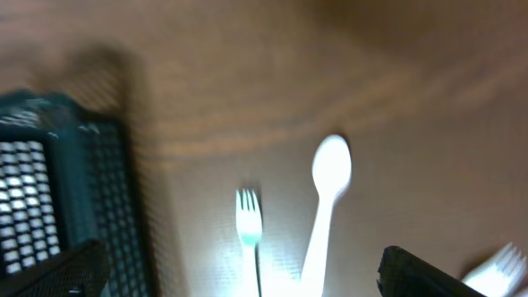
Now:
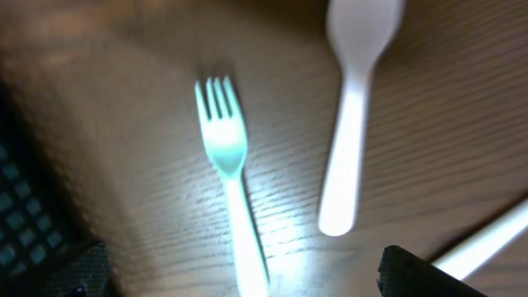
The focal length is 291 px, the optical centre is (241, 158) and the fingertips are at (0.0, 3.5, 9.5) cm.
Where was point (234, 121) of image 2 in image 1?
[255, 213]
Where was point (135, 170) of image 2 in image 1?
[193, 231]
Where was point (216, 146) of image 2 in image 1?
[242, 227]
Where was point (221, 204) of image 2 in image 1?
[239, 262]
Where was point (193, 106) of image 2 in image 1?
[234, 201]
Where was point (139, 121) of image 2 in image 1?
[202, 203]
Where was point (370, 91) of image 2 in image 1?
[334, 213]
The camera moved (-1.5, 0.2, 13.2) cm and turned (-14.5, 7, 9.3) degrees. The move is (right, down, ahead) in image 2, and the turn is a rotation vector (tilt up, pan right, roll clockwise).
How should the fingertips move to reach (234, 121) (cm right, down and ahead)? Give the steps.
In image 1: (255, 213)
Lens distortion: small
Corrected for the turn = (255, 213) rotated by (14.5, -7, -9.3) degrees = (222, 139)
Parallax in y = 139 - 121 = 18 px
Pixels from centre = 139 - 158 = -19 px
Depth = (focal length × move down - pixels from centre × move ahead) / parallax = (291 × 0.2 - (-19) × 13.2) / 18 = (58.2 - (-250.8)) / 18 = 309 / 18 = 17.2 cm
Right of the camera = (x - centre x) × depth / focal length = (234 - 241) × 17.2 / 291 = -0.4 cm
Down from the camera = (y - centre y) × depth / focal length = (121 - 158) × 17.2 / 291 = -2.2 cm
From the fingertips = (right, down, depth) - fingertips = (-0.4, -2.2, 17.2) - (0.0, 3.5, 9.5) = (-0.4, -5.7, 7.7) cm
Between the fingers? no
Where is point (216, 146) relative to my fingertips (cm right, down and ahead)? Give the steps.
In image 1: (242, 227)
Lens distortion: small
Corrected for the turn = (242, 227) rotated by (14.5, -7, -9.3) degrees = (212, 154)
Parallax in y = 154 - 146 = 8 px, too small to triangulate
Depth by eye ≈ 17.5 cm
Right of the camera = (x - centre x) × depth / focal length = (216 - 241) × 17.5 / 291 = -1.5 cm
Down from the camera = (y - centre y) × depth / focal length = (146 - 158) × 17.5 / 291 = -0.7 cm
From the fingertips = (right, down, depth) - fingertips = (-1.5, -0.7, 17.5) - (0.0, 3.5, 9.5) = (-1.5, -4.2, 8.0) cm
Between the fingers? no
